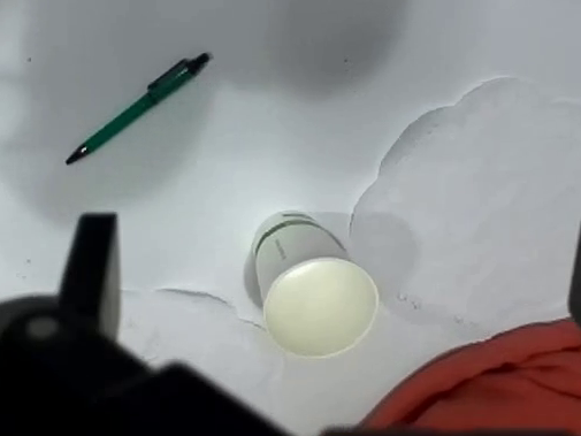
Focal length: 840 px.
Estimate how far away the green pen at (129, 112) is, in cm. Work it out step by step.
Actual span ~ 14.2 cm
Endpoints: (66, 160), (208, 53)
Apparent span = sqrt((208 - 66)**2 + (160 - 53)**2) = 178 px
Depth = focal length * actual span / apparent span = 840 * 14.2 / 178 = 67.0 cm
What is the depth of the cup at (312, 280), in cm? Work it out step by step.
Actual span ~ 8.0 cm
Endpoints: (265, 320), (347, 251)
Apparent span = sqrt((347 - 265)**2 + (320 - 251)**2) = 107 px
Depth = focal length * actual span / apparent span = 840 * 8.0 / 107 = 62.8 cm
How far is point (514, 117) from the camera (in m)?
0.724
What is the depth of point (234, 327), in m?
0.763
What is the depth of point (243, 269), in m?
0.742
